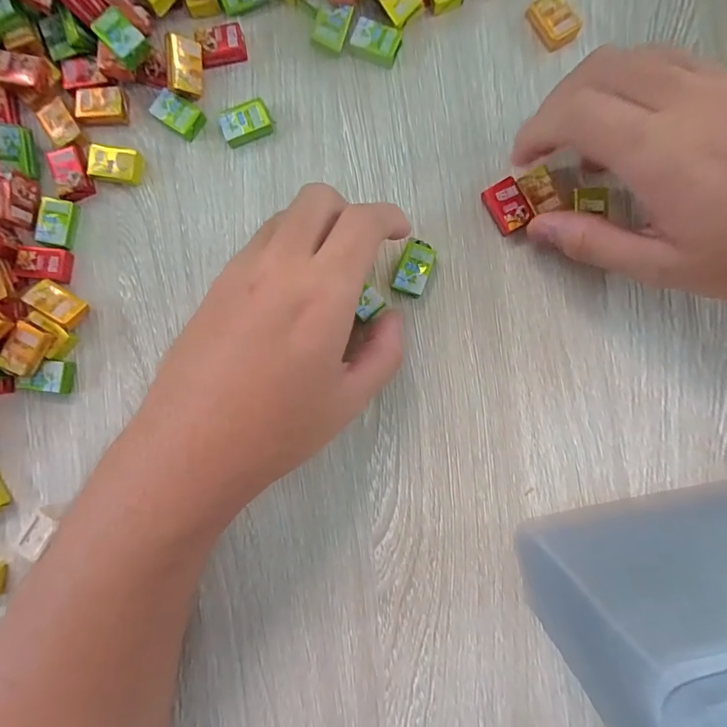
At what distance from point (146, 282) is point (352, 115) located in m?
0.147

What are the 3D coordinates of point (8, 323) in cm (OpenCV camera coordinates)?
(-18.1, -2.0, 21.9)

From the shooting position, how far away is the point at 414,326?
229 mm

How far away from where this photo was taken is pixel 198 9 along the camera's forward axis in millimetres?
237

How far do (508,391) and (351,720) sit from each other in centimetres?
18.9

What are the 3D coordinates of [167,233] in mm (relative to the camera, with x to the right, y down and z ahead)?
(-108, -72, 238)

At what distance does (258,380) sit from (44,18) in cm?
24.6

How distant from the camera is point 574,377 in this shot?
22.4cm

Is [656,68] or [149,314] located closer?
[656,68]

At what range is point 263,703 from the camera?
0.225 m

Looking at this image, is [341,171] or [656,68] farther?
[341,171]

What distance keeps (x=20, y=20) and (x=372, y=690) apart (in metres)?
0.391

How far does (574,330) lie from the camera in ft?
0.737

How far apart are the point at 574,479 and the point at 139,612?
0.208 metres

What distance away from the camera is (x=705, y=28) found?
0.751 feet

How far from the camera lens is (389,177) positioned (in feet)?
0.765

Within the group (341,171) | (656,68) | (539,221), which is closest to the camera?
(656,68)

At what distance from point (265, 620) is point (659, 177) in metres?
0.272

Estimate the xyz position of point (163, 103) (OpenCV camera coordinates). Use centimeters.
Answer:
(-10.7, -14.0, 23.1)

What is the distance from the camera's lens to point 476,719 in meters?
0.219

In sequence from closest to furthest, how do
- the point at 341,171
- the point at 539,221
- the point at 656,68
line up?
the point at 656,68 → the point at 539,221 → the point at 341,171

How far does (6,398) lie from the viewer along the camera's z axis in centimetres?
23.6

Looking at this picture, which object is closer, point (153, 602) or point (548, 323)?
point (153, 602)
